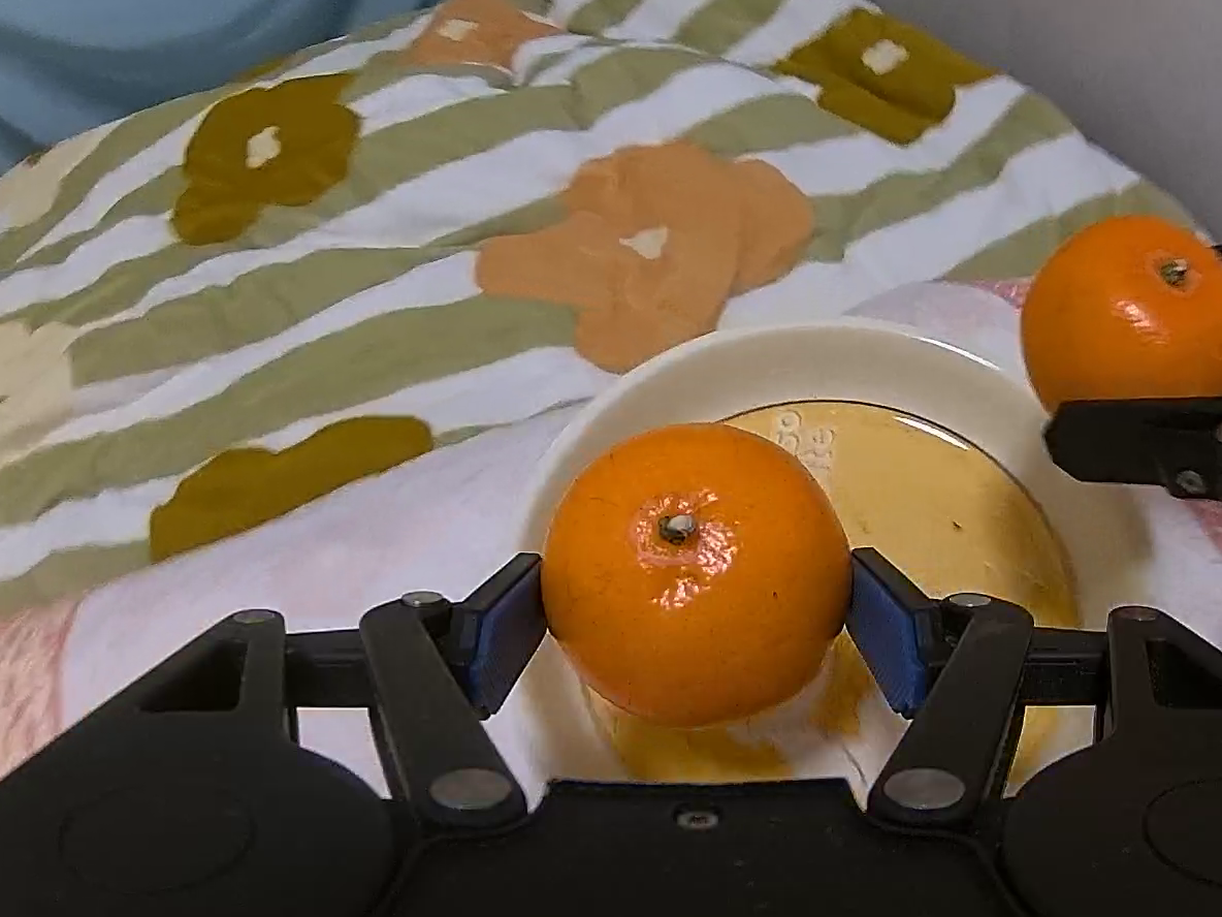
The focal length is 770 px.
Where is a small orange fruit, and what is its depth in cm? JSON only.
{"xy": [696, 554], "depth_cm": 12.8}
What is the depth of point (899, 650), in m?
0.12
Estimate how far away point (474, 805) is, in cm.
5.7
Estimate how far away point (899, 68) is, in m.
0.75
